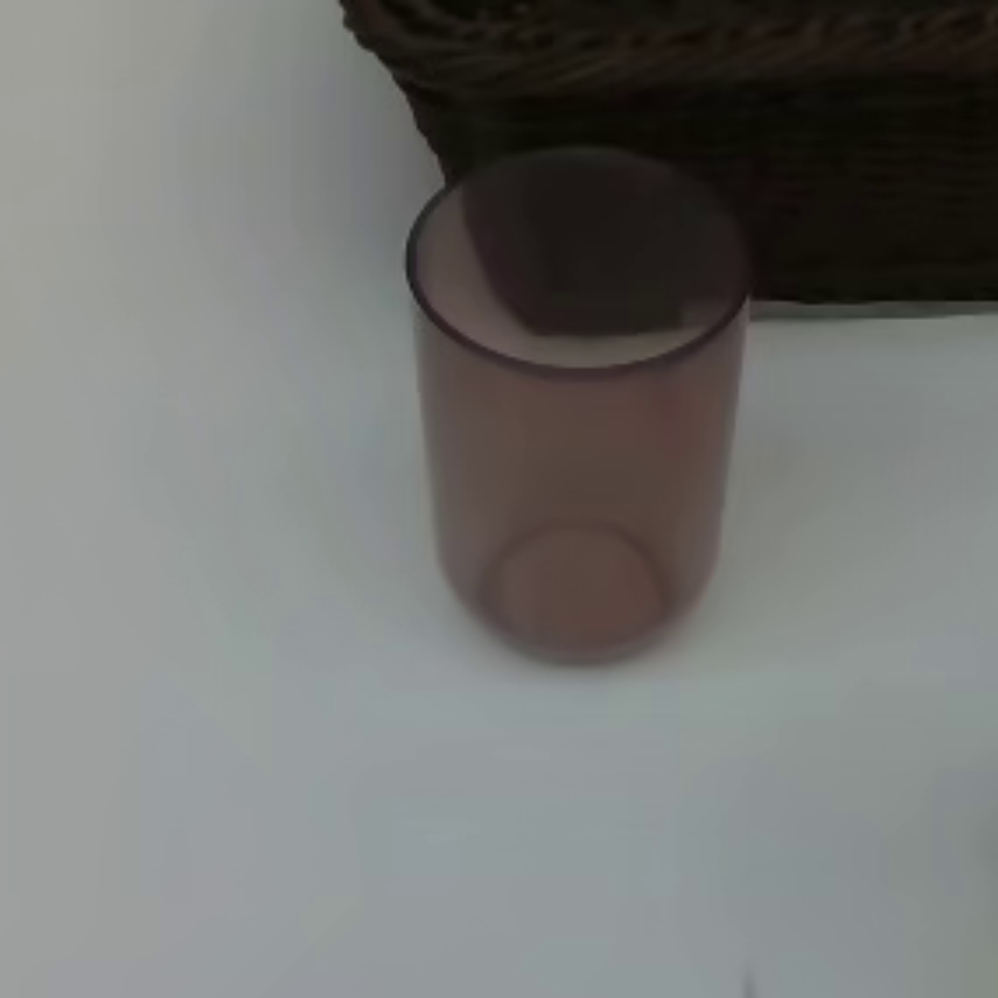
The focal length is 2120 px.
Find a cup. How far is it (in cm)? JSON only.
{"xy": [579, 404], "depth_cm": 40.3}
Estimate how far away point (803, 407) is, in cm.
52.9
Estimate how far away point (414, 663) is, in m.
0.472
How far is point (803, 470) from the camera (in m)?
0.515
